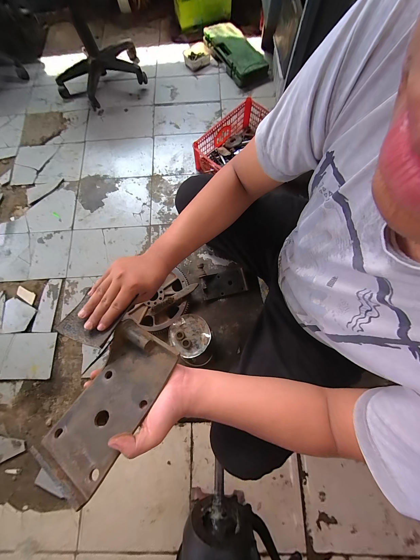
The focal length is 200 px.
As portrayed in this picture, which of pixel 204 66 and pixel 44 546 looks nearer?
pixel 44 546

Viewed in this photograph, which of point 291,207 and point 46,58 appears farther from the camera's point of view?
point 46,58

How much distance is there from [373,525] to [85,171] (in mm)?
1857

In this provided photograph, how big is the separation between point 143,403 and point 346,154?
0.415m

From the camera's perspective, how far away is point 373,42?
170mm

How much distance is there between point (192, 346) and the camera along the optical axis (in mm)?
715

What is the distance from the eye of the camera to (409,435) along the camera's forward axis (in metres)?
0.189

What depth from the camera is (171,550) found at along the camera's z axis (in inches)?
26.80

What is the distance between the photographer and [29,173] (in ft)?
3.454

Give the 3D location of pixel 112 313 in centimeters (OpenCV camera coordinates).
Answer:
(-16.2, 5.6, 33.7)

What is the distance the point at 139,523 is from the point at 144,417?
2.564 feet

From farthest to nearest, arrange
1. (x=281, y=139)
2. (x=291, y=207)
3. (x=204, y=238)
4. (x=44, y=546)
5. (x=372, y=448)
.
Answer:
1. (x=44, y=546)
2. (x=291, y=207)
3. (x=204, y=238)
4. (x=281, y=139)
5. (x=372, y=448)

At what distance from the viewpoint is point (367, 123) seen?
0.195 meters

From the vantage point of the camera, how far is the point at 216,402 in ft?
1.013

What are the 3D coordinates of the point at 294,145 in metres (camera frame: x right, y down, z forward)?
(0.114, -0.181, 0.272)

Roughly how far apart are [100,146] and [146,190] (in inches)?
14.28

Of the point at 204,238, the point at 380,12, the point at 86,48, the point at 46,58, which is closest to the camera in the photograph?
the point at 380,12

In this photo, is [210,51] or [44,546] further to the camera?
[210,51]

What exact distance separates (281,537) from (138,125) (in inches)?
73.45

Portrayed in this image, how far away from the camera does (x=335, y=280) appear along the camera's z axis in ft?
0.922

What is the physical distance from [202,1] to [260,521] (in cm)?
201.9

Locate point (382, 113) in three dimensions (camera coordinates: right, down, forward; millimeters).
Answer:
(156, -151, 183)

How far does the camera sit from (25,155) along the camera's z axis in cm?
105.3
